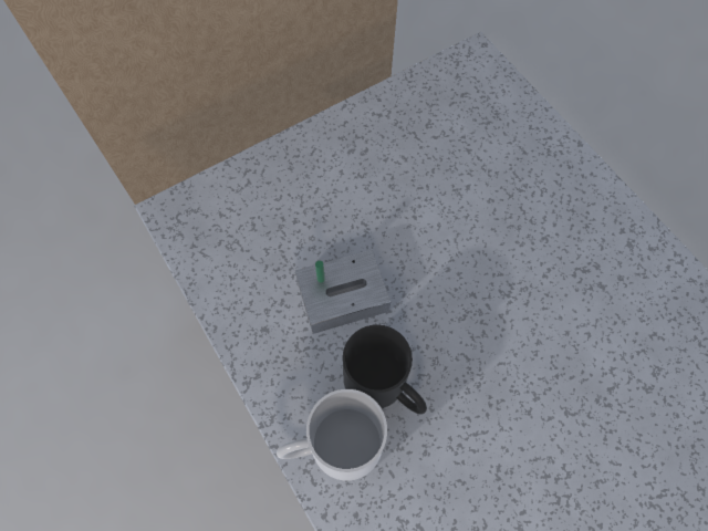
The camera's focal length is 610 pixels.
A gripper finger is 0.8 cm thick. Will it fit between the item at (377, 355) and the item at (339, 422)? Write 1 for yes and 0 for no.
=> 0
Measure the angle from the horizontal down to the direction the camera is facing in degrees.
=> 66 deg
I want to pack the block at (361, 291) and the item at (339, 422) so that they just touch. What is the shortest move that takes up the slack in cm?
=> 9.9 cm
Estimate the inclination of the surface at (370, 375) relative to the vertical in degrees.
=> 90 deg
